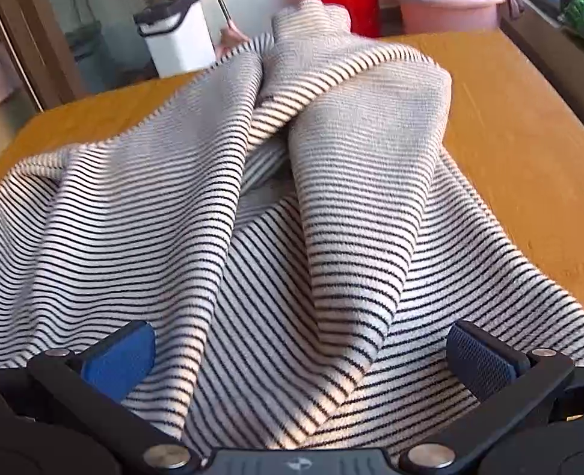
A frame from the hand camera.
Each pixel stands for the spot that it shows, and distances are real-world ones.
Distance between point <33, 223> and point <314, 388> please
21.5 cm
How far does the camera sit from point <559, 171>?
21.5 cm
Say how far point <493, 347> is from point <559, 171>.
16.4 cm
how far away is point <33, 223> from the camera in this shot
25.1 cm
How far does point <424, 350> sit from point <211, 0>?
185.9 cm
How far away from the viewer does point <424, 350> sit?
15.0 cm
